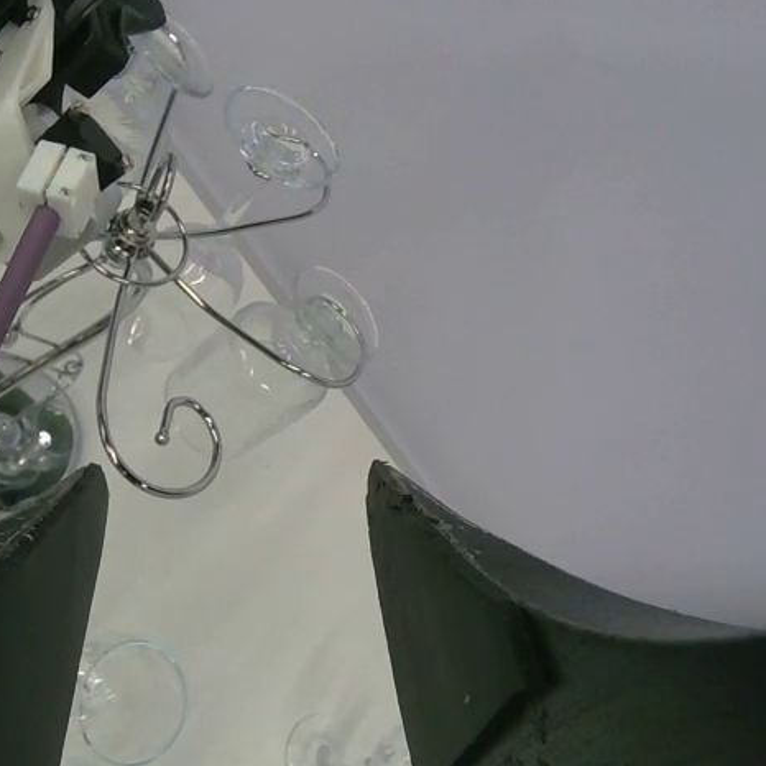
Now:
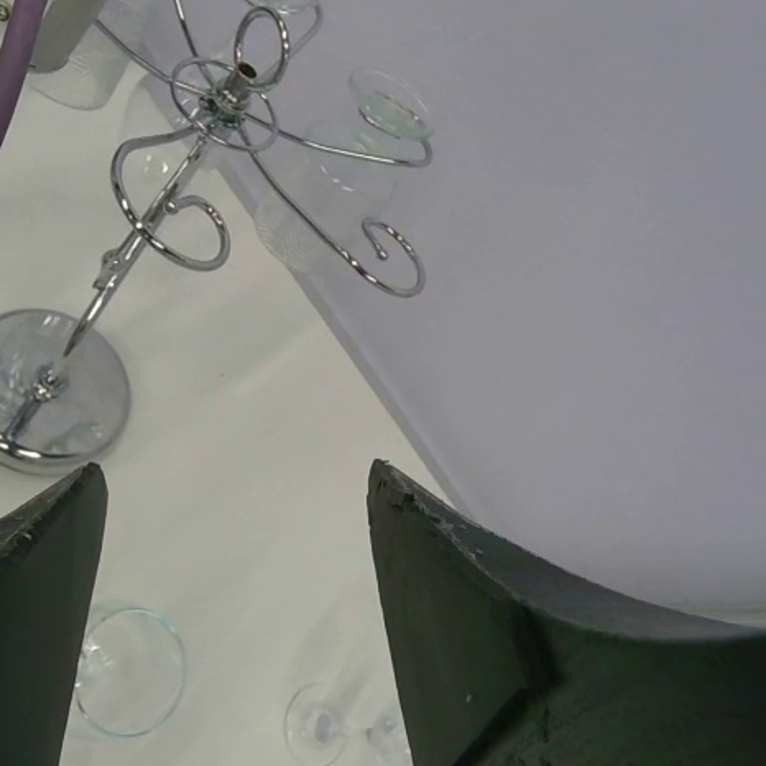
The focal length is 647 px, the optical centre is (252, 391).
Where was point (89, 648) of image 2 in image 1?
[92, 681]
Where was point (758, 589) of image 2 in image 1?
[747, 613]
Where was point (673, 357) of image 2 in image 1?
[651, 388]
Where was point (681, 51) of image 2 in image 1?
[640, 106]
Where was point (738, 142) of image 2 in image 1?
[698, 187]
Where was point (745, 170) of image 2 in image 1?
[706, 213]
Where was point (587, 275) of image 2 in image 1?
[566, 311]
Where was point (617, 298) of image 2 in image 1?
[595, 332]
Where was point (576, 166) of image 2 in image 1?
[550, 210]
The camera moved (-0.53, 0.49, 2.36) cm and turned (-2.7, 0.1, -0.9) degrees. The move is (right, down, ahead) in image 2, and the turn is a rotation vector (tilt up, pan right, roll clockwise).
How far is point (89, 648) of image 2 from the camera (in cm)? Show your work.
Same point in image 1: (92, 681)
Lens distortion: small
Without the rotation = (92, 681) rotated by (2.7, -0.1, 0.9) degrees = (90, 643)
Shift in y = 643 - 648 = -5 px, too small to triangulate
Depth ≈ 50.7 cm
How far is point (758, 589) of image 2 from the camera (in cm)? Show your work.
Same point in image 1: (747, 613)
Lens distortion: too large to triangulate
Depth ≈ 61.8 cm
